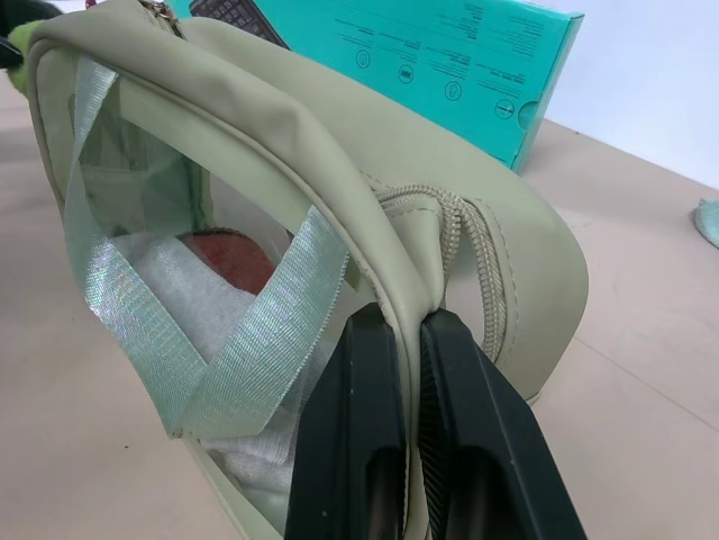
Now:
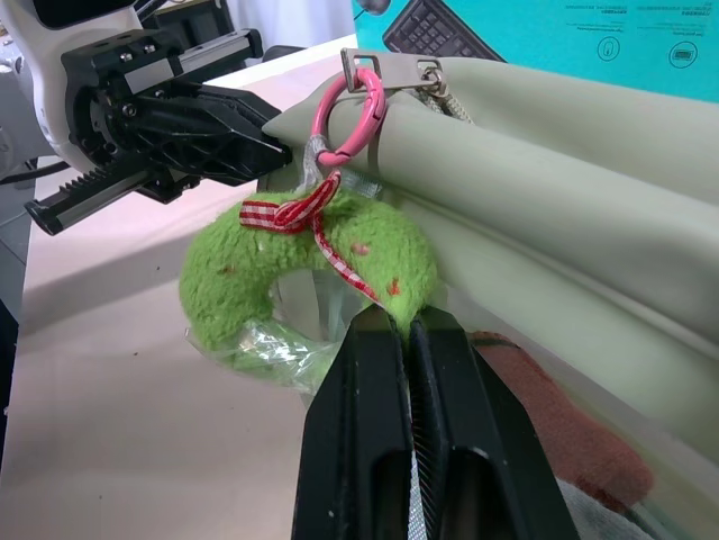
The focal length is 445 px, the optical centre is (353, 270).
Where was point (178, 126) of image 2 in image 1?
out of view
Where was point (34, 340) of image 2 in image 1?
out of view
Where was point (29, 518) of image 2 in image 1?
out of view
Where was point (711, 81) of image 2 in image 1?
[421, 96]
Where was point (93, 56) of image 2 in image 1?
out of view
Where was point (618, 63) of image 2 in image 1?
[369, 71]
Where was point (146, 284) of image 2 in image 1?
out of view
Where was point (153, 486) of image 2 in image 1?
out of view
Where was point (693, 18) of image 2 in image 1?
[410, 50]
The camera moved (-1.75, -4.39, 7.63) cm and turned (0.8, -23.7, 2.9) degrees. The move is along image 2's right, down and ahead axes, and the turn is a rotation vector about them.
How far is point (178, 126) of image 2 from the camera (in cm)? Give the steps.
Match in image 1: out of view, so can't triangulate
Estimated depth ~ 14.3 cm
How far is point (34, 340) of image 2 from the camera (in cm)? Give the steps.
Match in image 1: out of view, so can't triangulate
Estimated depth ~ 30.7 cm
